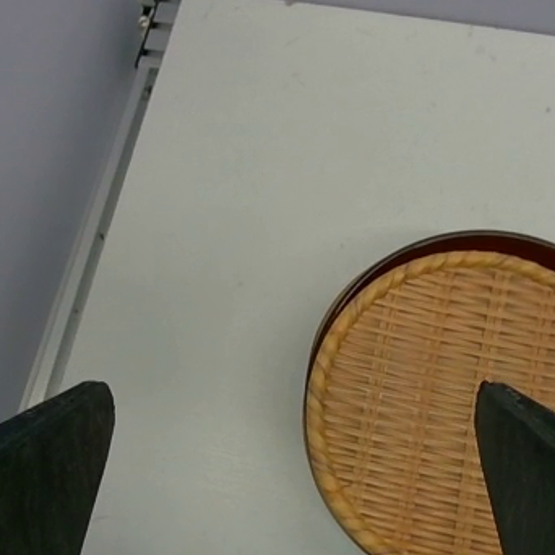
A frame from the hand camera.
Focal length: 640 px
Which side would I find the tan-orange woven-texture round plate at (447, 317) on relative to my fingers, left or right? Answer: Right.
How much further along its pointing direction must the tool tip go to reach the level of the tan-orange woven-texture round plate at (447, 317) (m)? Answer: 0.135 metres.
